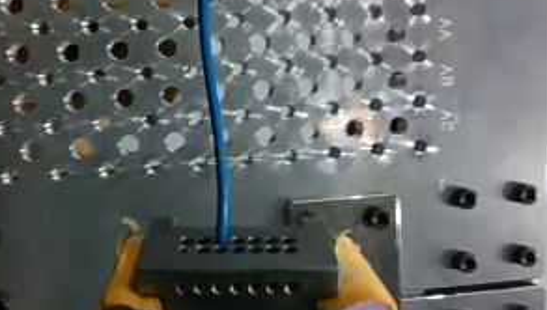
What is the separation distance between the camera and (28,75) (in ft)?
0.74

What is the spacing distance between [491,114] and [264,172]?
0.11m

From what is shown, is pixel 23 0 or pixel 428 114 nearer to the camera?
pixel 23 0

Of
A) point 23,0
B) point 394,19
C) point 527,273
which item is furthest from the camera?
point 527,273

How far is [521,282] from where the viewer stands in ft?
0.93

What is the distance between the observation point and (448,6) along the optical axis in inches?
10.14

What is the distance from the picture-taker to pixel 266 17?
0.24m

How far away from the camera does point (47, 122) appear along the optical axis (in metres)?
0.23

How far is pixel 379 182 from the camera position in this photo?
0.26 metres

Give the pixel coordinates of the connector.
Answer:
(232, 253)

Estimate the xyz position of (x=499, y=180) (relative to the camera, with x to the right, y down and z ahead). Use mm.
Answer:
(104, 12, 271)

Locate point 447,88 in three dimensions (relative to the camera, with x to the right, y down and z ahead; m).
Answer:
(0.077, -0.029, 0.261)

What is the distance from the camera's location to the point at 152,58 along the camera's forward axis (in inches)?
9.27

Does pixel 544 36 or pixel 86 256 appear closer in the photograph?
pixel 86 256

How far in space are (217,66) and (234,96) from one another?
0.048ft

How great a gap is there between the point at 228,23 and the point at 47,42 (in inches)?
2.97

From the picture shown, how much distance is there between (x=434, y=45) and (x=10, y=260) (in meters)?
0.21

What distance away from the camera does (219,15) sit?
0.784 ft
